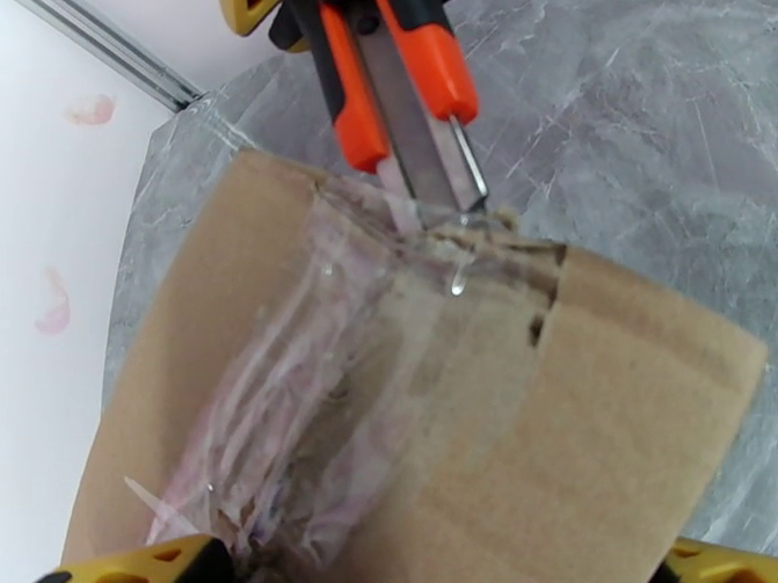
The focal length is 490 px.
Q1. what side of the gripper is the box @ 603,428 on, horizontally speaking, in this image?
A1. right

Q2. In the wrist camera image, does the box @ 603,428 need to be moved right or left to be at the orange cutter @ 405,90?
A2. left

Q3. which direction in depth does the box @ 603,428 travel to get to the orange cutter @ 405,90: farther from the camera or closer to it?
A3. farther

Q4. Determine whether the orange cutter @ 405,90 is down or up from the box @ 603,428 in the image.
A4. up

